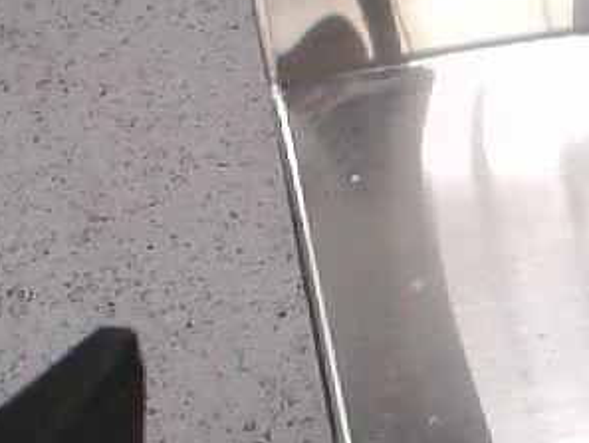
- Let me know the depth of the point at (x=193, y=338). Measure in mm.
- 317 mm.
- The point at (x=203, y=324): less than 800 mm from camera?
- Yes.
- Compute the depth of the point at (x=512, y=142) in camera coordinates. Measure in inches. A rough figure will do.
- 23 in.
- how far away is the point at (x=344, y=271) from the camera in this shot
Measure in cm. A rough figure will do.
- 55 cm.
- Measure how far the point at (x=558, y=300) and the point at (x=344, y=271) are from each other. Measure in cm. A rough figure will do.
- 12 cm.
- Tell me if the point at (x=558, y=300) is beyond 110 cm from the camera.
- No.
